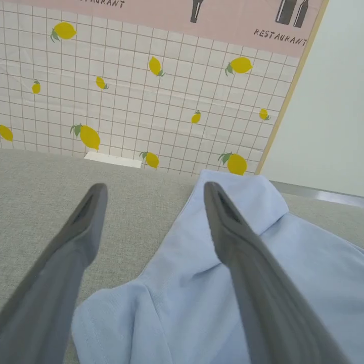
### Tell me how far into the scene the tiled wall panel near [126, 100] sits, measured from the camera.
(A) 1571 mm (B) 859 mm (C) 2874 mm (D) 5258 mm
(B)

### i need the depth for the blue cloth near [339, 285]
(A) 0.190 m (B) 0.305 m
(B)

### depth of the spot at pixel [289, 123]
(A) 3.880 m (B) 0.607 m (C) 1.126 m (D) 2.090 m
(C)

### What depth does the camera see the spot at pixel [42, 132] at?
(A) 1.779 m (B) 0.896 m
(B)

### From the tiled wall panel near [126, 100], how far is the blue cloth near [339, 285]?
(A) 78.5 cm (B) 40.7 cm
(A)

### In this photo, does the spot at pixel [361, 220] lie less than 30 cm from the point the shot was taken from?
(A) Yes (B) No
(B)

